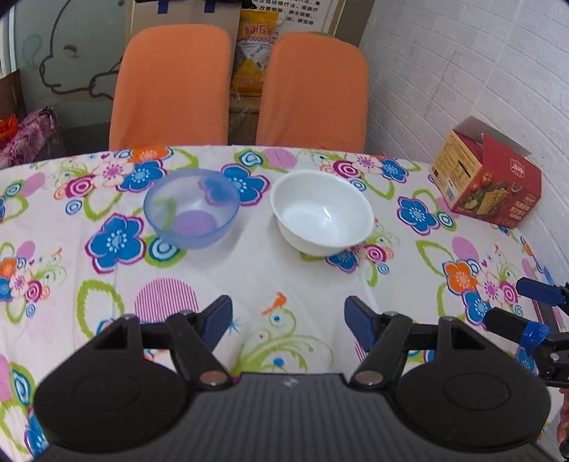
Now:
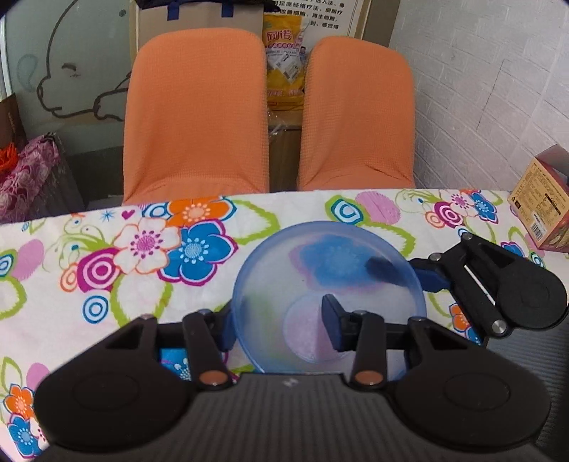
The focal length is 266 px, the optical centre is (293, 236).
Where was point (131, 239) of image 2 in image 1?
[103, 169]
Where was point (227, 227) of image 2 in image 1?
[164, 163]
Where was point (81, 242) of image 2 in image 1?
[72, 172]
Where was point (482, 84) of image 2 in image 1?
[433, 75]
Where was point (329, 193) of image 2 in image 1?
[243, 147]
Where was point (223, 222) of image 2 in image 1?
[162, 161]
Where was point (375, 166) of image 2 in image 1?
[326, 146]
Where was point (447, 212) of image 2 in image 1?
[346, 168]
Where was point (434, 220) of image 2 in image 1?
[327, 171]
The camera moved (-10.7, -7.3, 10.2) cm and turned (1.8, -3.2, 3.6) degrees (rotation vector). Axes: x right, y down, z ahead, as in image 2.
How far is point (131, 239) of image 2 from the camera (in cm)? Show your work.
In image 1: (103, 169)
Lens distortion: too large to triangulate
Depth by eye ~ 22.1 cm
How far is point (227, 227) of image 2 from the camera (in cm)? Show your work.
In image 1: (164, 163)
Lens distortion: too large to triangulate
Depth by eye ~ 24.7 cm
